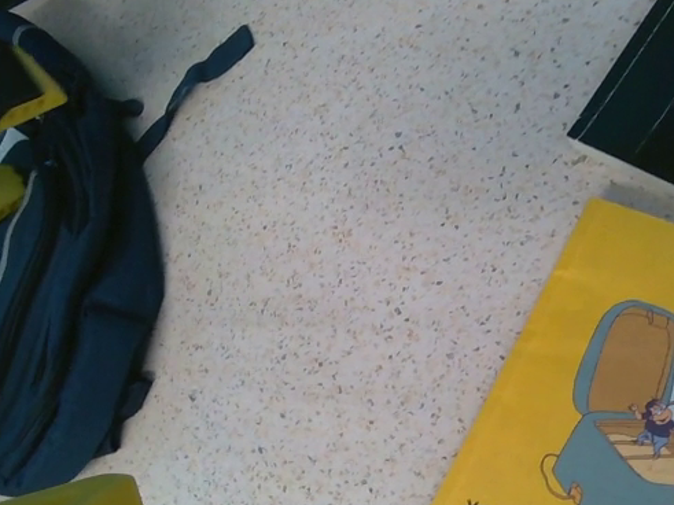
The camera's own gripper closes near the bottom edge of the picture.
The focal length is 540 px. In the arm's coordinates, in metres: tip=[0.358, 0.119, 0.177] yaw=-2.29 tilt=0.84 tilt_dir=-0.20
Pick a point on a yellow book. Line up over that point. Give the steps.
Yellow book: at (644, 419)
Going straight down, the gripper lands at: (584, 458)
Error right in the picture: about 0.025 m
Error up in the picture: about 0.015 m
Picture right, in the arm's axes = (cos(yaw), sin(yaw)) = (cos(-2.29), sin(-2.29)) = (-0.659, -0.752)
Picture up, in the arm's axes = (-sin(yaw), cos(yaw)) = (0.752, -0.659)
Move = error right * picture right + error up * picture up = 0.025 * (-0.659, -0.752) + 0.015 * (0.752, -0.659) = (-0.005, -0.029) m
Goal = tip + move = (0.358, 0.119) + (-0.005, -0.029) = (0.353, 0.090) m
Length of the move = sqrt((-0.005)^2 + (-0.029)^2) = 0.029 m
Lined up already (within 0.02 m)? 0.029 >= 0.02, so no
